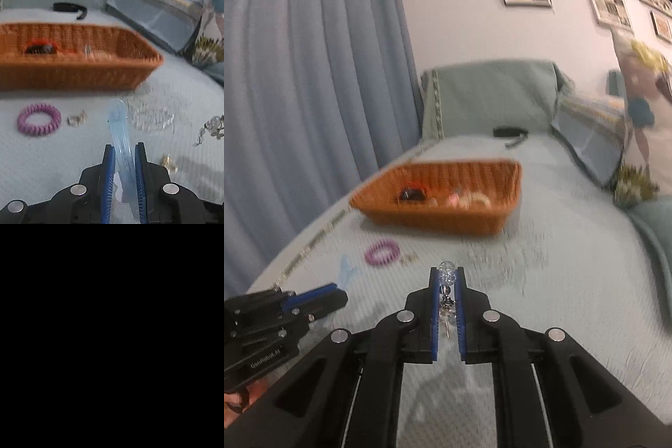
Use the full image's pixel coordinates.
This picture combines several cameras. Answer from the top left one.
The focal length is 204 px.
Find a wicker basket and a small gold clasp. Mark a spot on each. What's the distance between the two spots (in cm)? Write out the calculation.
Wicker basket: pixel (66, 77), depth: about 27.2 cm
Small gold clasp: pixel (76, 119), depth: about 25.0 cm
Difference across the image: about 5.9 cm
Depth difference = 27.2 - 25.0 = 2.2 cm
Total distance = sqrt(difference across the image^2 + depth difference^2) = sqrt(5.9^2 + 2.2^2) = 6.3 cm
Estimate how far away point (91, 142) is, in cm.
22.3
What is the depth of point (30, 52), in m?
0.290
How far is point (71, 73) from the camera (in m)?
0.268
